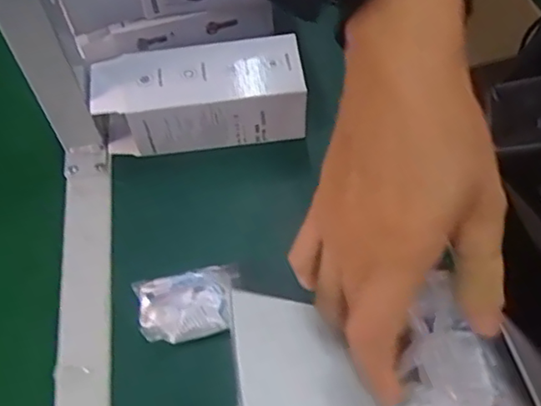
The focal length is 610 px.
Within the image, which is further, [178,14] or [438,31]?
[178,14]

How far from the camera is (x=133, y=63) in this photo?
53.9 centimetres

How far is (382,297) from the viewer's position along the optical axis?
246 mm

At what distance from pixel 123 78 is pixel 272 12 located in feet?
0.53

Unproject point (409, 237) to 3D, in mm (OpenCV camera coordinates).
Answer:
(56, 14, 244)

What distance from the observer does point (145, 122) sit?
1.755 feet

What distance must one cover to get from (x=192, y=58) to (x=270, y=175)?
0.13 metres

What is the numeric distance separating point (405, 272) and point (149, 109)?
1.106 ft

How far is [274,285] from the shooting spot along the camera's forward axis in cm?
48.8

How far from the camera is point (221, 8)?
0.58 metres

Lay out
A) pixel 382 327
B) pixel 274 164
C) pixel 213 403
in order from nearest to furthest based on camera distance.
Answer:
pixel 382 327
pixel 213 403
pixel 274 164

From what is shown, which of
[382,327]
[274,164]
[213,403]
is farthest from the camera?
[274,164]

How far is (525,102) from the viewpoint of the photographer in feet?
1.29

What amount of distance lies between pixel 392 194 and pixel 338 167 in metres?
0.03

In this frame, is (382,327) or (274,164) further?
(274,164)

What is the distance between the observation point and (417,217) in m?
0.25

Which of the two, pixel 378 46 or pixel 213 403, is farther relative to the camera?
pixel 213 403

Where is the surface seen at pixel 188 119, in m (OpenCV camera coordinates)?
(-0.072, -0.074, 0.535)

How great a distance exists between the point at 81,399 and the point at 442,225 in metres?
0.34

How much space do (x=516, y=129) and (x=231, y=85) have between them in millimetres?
247

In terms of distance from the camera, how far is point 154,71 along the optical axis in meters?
0.54

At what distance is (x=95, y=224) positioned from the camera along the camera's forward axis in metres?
0.55

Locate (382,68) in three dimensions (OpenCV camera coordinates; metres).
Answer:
(0.049, -0.059, 0.266)
